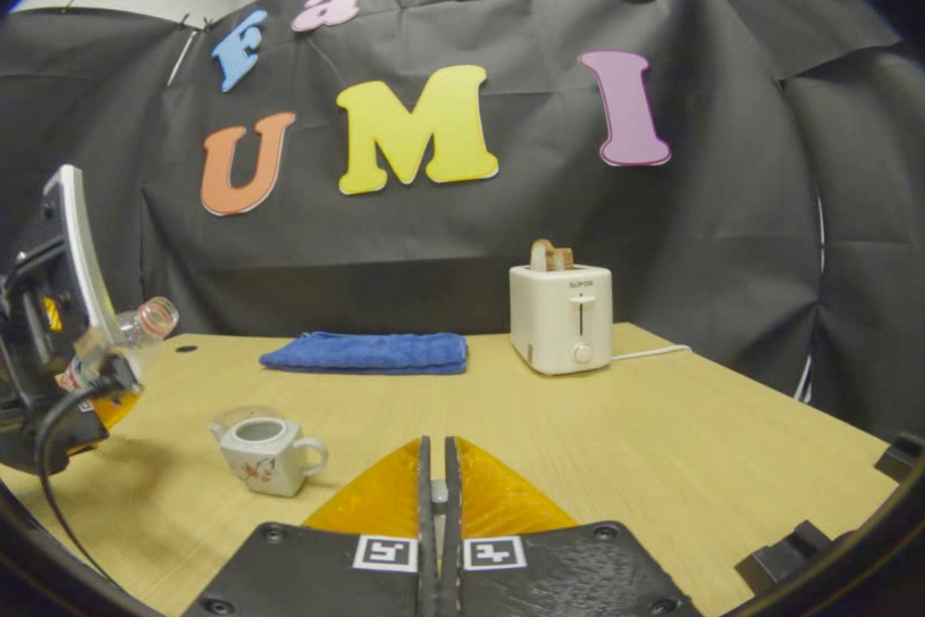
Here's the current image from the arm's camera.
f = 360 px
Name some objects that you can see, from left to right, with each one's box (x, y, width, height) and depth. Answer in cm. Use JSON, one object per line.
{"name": "orange letter U", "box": [201, 112, 94, 104], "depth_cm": 86.4}
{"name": "blue towel", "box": [260, 332, 206, 43], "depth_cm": 60.8}
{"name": "yellow letter M", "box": [336, 65, 162, 130], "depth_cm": 73.1}
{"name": "white toaster", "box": [510, 260, 103, 115], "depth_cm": 48.0}

